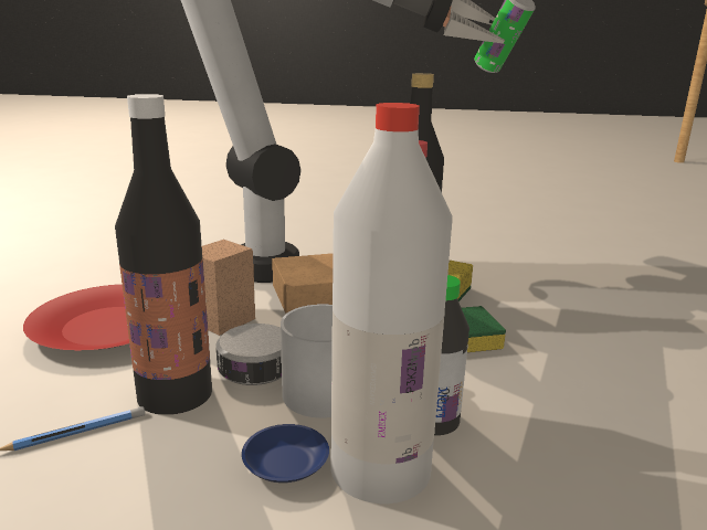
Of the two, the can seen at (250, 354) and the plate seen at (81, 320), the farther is the plate.
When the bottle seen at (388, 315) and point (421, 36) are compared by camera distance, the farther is point (421, 36).
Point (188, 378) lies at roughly 24 inches from the camera.
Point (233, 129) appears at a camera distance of 33 inches.
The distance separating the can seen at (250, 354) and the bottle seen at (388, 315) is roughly 10 inches.
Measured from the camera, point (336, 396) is 19 inches away.
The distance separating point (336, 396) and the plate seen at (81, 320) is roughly 17 inches.
